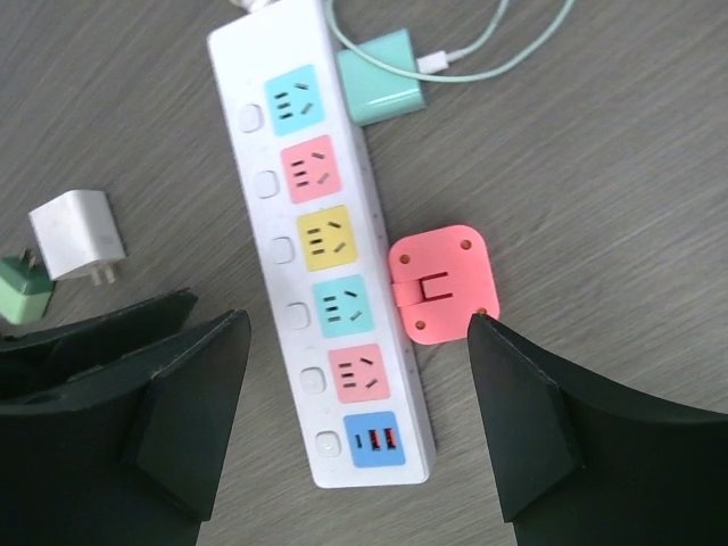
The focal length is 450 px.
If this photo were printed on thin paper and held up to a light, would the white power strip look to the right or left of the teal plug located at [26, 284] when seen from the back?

left

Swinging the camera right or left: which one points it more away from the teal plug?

right

